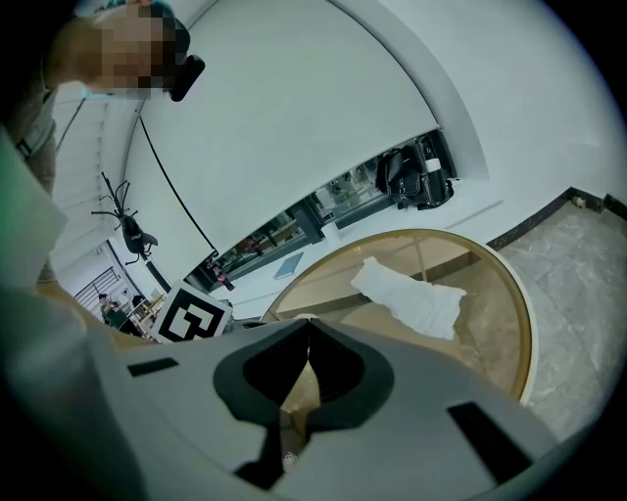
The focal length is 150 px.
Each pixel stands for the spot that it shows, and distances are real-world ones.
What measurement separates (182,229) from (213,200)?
0.605m

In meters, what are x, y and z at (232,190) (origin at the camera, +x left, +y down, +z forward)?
(0.506, -0.374, 0.850)

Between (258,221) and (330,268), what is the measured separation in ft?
2.032

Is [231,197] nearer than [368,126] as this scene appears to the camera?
No

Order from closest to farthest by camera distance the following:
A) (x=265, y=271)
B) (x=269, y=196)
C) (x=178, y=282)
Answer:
(x=178, y=282) → (x=269, y=196) → (x=265, y=271)

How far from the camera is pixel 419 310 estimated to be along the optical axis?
0.187m

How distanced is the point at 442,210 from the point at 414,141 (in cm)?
31.0

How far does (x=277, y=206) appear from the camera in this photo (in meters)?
0.841

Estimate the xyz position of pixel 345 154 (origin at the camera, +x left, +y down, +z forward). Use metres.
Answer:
(-0.162, -0.453, 0.630)

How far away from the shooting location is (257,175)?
2.536ft

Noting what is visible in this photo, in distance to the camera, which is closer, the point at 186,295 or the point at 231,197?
the point at 186,295

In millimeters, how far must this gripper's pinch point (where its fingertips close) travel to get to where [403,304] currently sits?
194

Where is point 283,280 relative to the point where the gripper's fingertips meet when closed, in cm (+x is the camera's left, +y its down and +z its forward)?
(15.6, 13.4, 73.6)

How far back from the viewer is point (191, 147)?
748 mm

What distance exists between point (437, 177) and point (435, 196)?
0.075 metres

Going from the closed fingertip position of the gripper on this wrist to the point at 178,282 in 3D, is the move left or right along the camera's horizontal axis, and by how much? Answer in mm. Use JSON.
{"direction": "left", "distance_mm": 124}

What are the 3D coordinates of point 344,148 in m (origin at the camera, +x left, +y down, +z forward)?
(-0.156, -0.478, 0.617)

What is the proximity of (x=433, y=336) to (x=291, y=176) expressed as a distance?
82.1 centimetres

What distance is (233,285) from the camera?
1308mm

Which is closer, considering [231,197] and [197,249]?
[231,197]

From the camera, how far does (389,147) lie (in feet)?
1.855

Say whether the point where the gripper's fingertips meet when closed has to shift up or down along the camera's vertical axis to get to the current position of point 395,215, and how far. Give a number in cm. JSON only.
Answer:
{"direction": "up", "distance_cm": 21.5}

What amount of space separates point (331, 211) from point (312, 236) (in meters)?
0.340

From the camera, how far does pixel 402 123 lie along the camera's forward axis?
49.6 centimetres

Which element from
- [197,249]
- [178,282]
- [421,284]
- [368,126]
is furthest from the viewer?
[197,249]

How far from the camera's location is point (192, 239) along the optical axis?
3.873 feet

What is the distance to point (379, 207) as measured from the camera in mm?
812
